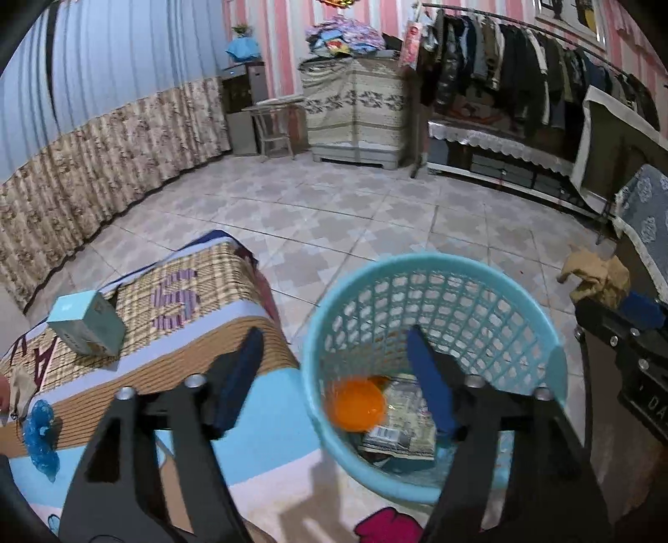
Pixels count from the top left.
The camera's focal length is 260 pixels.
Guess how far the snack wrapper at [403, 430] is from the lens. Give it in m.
0.272 m
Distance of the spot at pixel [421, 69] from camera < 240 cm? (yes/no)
Yes
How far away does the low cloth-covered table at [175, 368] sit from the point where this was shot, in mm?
201 mm
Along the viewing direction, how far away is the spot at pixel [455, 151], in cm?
155.8 cm
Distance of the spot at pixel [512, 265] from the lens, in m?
0.963 m
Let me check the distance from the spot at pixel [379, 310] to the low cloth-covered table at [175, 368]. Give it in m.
0.232 m
